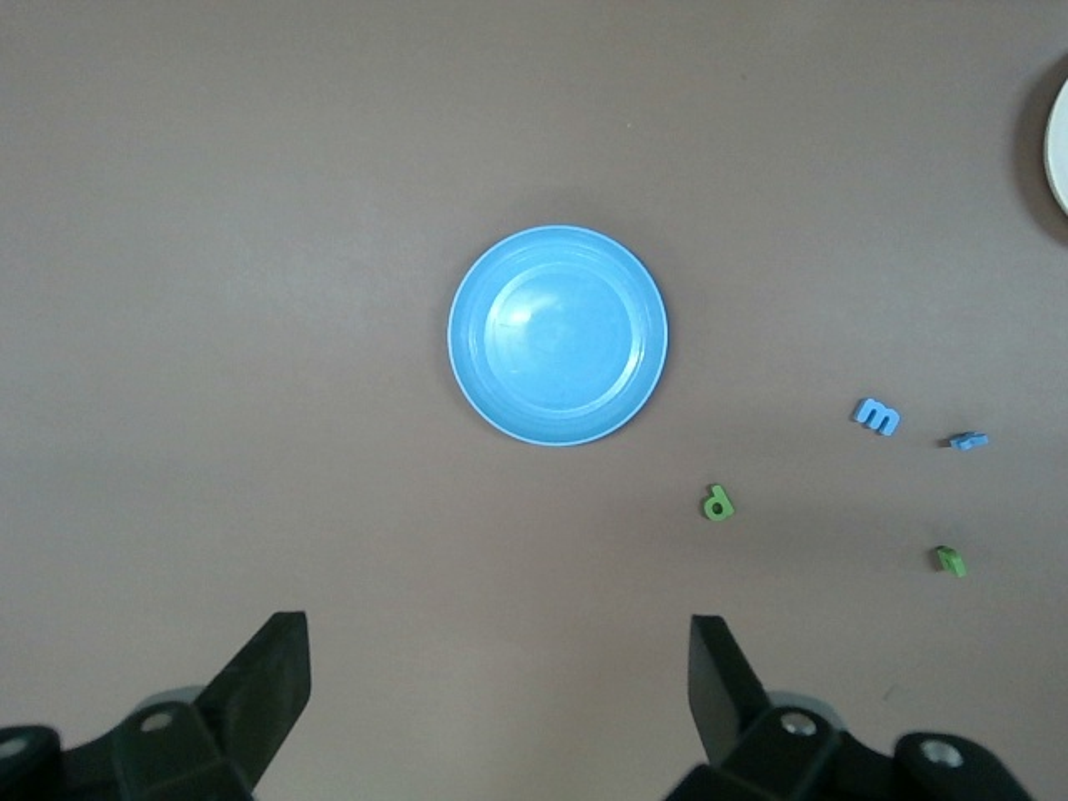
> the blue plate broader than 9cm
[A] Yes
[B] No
A
